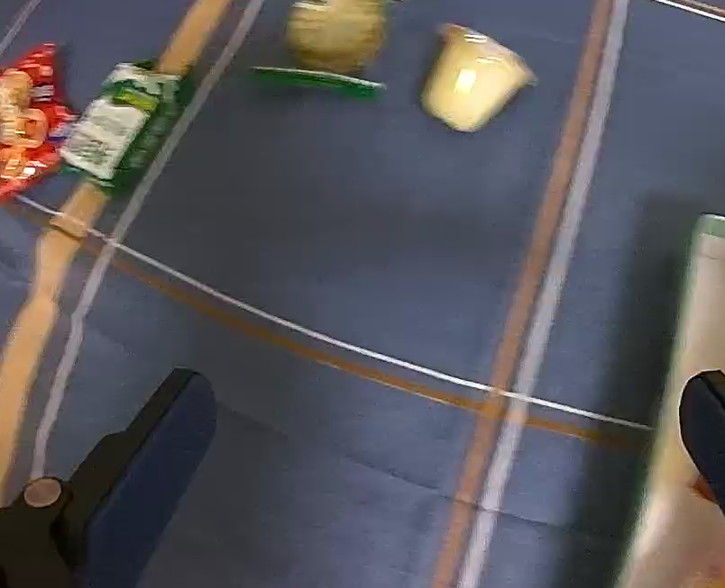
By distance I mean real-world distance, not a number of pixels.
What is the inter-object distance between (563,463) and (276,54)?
236 millimetres

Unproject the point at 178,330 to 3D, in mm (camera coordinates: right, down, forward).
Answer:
(-80, 17, 232)

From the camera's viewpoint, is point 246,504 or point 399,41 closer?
point 246,504

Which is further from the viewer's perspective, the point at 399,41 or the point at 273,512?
the point at 399,41

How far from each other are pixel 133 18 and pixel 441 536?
1.112 ft

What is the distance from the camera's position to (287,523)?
0.651ft

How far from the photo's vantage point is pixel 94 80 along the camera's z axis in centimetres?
29.5

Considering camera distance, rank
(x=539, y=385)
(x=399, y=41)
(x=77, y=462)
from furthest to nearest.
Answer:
(x=399, y=41) → (x=77, y=462) → (x=539, y=385)

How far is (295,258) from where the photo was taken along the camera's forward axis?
0.760 feet

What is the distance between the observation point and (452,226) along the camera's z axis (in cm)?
22.2

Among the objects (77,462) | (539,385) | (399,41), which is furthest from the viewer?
(399,41)

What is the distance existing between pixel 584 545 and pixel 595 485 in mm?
23

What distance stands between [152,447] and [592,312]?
168 millimetres

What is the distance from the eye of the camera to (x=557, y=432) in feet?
0.623

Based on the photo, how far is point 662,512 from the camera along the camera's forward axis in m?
0.169

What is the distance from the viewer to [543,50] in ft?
0.780

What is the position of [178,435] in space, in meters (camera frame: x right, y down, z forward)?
(-0.034, 0.026, 0.095)

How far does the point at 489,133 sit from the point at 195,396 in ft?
0.591

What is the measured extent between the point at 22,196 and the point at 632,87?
13.10 inches

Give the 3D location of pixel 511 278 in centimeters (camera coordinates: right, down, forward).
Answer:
(5.8, -0.5, 21.1)

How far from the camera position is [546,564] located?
17.5 cm

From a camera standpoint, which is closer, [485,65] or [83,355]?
[485,65]

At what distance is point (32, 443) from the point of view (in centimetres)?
22.8
